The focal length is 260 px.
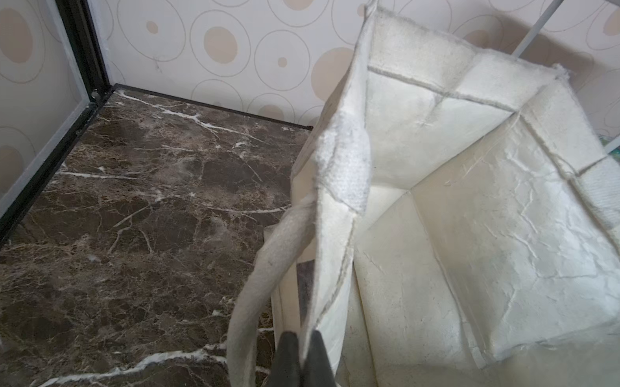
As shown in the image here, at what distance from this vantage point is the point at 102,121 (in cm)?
40.4

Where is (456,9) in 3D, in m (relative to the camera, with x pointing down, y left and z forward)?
(-0.290, -0.246, 0.458)

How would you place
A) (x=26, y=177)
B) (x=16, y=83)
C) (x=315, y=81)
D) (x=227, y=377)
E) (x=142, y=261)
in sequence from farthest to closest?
1. (x=315, y=81)
2. (x=26, y=177)
3. (x=16, y=83)
4. (x=142, y=261)
5. (x=227, y=377)

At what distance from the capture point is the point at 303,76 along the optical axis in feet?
1.696

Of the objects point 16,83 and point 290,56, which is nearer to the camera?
point 16,83

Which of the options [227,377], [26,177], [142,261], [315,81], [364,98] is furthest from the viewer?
[315,81]

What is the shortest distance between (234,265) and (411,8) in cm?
47.4

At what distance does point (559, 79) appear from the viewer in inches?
7.12

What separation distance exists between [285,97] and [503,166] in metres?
0.422

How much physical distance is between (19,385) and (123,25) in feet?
1.549

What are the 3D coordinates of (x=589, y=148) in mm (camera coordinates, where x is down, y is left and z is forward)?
(-28, -183, 181)

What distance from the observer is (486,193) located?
8.91 inches

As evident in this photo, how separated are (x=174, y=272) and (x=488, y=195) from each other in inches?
12.97

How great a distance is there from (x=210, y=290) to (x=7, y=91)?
35.1 centimetres

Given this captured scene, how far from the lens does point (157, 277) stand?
295mm

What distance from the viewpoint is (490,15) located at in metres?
0.469

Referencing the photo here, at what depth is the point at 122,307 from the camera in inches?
10.52

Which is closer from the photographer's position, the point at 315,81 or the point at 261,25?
the point at 261,25

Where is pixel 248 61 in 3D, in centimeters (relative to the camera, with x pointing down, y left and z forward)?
(-22.9, 11.6, 48.8)

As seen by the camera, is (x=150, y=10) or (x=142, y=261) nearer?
(x=142, y=261)

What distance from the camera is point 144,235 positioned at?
1.046ft

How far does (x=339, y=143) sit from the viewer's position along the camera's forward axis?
0.350 ft

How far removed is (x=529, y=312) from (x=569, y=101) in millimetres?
150
